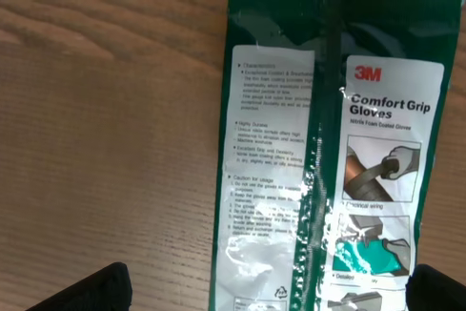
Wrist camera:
Query: Where does the glove package located at column 338, row 65 lie vertically with respect to the gripper's line of approach, according to the wrist camera?
a) up by 1.9 inches
b) down by 1.9 inches
Result: a
Query: The glove package located at column 338, row 65: left or right of the hand?
a) right
b) left
Result: a
Query: If we only count the gripper's forward direction, how far is the glove package located at column 338, row 65 from the fingertips?
a) 4.7 inches
b) 41.5 inches
c) 20.1 inches
d) 9.7 inches
Result: a
